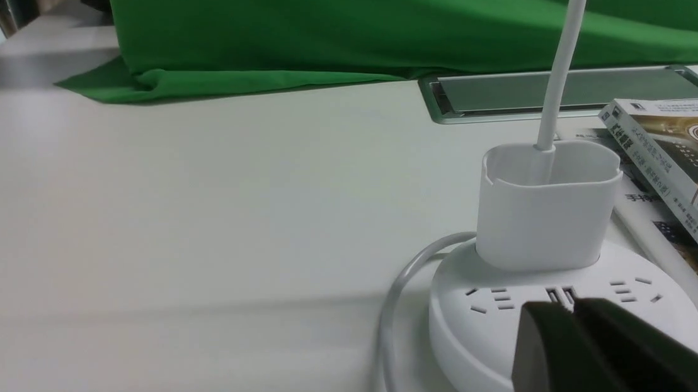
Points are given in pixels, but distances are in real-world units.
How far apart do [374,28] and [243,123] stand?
0.586ft

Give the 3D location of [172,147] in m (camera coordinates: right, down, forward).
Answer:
(-0.164, -0.045, 0.531)

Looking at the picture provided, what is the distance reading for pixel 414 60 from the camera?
24.95 inches

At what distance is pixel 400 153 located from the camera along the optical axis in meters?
0.501

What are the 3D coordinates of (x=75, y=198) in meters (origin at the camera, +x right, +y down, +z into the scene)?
(-0.220, 0.002, 0.462)

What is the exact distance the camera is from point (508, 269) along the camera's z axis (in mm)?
315

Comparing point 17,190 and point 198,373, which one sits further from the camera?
point 17,190

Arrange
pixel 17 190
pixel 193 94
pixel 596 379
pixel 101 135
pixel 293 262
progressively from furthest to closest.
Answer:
1. pixel 193 94
2. pixel 101 135
3. pixel 17 190
4. pixel 293 262
5. pixel 596 379

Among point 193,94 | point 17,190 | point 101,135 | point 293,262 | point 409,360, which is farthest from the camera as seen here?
point 193,94

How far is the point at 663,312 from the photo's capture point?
28.5 centimetres

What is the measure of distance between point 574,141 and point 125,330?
27.8 cm

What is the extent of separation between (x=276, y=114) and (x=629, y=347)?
51.3cm

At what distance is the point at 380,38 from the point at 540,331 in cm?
55.5

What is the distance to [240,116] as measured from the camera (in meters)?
0.581

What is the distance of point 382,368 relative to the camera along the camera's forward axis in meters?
0.301

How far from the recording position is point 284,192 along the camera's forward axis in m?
0.454

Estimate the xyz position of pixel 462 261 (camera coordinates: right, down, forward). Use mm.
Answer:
(65, 38, 326)

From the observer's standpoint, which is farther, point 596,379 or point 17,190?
point 17,190

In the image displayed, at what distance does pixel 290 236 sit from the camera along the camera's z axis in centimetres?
40.5

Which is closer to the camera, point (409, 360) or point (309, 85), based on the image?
point (409, 360)

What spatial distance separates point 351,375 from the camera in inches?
11.72

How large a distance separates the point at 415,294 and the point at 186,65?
1.416ft

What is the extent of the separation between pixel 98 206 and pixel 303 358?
23.7cm
